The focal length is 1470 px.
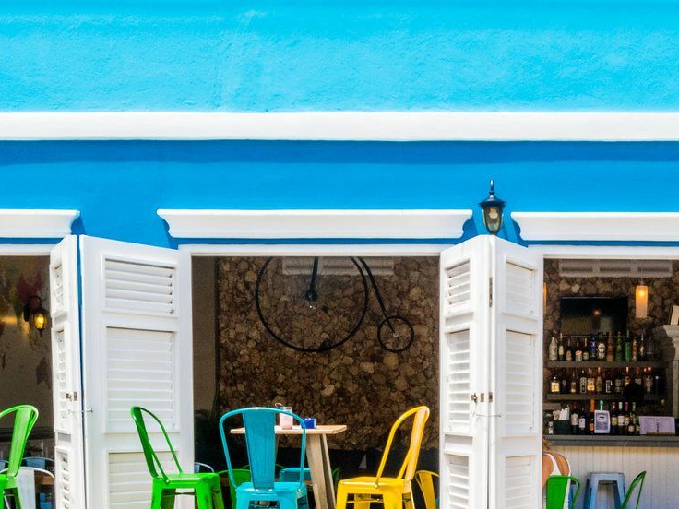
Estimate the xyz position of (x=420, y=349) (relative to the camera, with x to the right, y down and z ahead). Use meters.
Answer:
(0.80, 0.93, 14.56)

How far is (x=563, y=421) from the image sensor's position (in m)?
12.0

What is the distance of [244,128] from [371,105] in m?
0.79

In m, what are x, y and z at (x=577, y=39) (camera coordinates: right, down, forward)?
(1.45, -1.32, 8.89)

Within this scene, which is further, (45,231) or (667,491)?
(667,491)

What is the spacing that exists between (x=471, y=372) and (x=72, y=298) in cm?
226

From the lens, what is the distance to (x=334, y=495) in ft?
28.5

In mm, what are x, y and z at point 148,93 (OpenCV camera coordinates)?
(-1174, -1001, 9273)

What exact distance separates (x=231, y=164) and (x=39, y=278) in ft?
18.0

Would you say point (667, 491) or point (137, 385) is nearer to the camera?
point (137, 385)

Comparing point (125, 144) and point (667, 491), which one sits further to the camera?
point (667, 491)

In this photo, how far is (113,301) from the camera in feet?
28.5

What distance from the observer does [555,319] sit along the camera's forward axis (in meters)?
13.8

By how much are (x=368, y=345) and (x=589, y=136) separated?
20.4 ft

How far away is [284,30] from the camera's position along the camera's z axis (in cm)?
913

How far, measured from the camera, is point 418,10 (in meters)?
9.00

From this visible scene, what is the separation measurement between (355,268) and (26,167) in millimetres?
5642

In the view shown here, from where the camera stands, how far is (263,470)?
7.81 metres

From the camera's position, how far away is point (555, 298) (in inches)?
547

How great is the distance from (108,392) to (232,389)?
6138 mm

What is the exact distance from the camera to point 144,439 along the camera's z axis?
8527mm
